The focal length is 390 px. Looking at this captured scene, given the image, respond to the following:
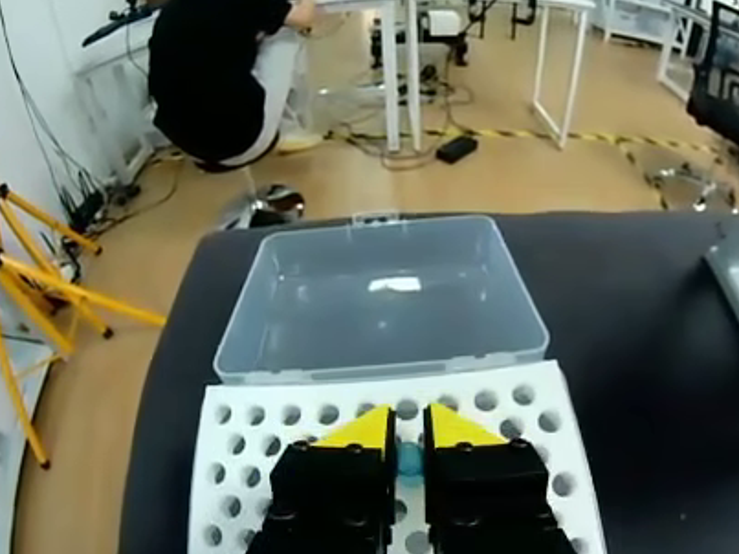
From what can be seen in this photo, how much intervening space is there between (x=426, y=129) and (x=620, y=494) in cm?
190.7

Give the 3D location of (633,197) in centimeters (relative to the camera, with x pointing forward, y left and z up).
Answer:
(138.3, -113.6, 34.0)

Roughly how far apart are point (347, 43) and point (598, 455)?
3554 millimetres

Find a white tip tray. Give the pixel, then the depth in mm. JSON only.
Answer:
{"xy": [242, 499], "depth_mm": 105}

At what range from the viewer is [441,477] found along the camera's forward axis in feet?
0.246

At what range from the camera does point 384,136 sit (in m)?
1.821

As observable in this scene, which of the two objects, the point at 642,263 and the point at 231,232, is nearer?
the point at 642,263

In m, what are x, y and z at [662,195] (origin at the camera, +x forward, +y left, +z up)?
(1.360, -1.308, 0.359)

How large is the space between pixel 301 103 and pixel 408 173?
0.536 metres

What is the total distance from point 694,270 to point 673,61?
170.68 inches

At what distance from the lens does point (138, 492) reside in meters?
0.163

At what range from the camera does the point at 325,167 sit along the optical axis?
5.578ft

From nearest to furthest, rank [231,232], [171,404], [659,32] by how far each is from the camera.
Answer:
[171,404] → [231,232] → [659,32]

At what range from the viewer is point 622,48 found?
9.288 feet

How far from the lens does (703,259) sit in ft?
0.720

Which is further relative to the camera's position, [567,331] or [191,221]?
[191,221]

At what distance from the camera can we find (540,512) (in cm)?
6.6

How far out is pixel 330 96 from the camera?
2160 millimetres

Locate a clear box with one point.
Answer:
[378,299]
